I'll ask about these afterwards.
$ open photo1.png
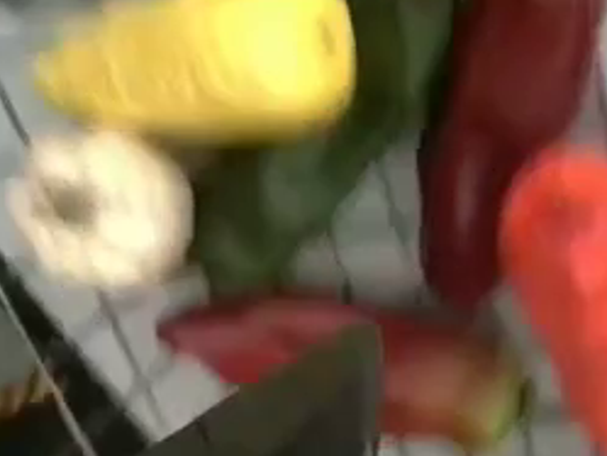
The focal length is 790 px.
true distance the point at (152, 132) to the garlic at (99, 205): 0.022 m
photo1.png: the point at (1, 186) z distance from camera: 0.308 m
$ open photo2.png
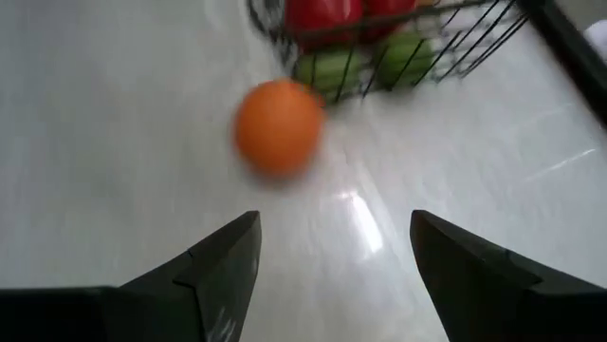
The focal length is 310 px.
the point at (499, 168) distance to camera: 0.261 m
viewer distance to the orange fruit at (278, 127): 0.214 m
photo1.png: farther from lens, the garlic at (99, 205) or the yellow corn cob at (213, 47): The garlic
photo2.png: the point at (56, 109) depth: 0.301 m
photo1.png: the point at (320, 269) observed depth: 0.271 m
